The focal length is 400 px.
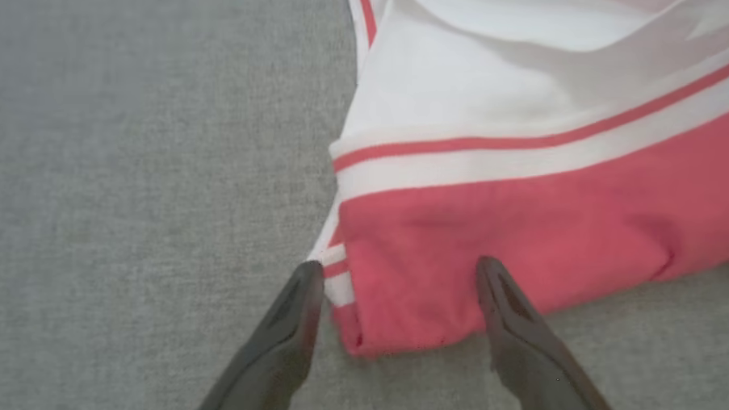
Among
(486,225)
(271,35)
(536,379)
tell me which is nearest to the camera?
(536,379)

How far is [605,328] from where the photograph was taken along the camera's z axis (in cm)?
10.6

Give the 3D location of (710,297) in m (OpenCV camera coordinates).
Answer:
(0.105, 0.028, 0.108)

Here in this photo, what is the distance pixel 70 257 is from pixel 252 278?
0.176 ft

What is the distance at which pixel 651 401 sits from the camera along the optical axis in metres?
0.099

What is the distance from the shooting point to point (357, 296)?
10.0cm

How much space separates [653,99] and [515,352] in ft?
0.309

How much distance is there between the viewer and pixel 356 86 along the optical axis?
0.138 metres

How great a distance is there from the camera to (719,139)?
0.108 meters

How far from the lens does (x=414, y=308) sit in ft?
0.327

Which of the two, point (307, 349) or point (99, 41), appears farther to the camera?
point (99, 41)

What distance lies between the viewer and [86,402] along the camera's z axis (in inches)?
4.07

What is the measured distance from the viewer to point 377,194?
10.5 cm

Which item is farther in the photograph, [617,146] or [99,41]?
[99,41]

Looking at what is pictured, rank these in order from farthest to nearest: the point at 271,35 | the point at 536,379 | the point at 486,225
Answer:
the point at 271,35 > the point at 486,225 > the point at 536,379

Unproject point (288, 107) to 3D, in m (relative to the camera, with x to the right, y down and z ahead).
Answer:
(-0.025, -0.032, 0.136)

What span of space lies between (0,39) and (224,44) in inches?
3.48

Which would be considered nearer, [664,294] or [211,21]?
[664,294]

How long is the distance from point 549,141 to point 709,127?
4.8 centimetres

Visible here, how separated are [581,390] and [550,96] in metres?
0.091

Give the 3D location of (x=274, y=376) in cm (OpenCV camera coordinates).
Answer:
(-1.6, 3.1, 7.1)

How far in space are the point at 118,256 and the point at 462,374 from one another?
0.104 metres

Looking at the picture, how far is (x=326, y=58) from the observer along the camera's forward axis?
14.4 centimetres
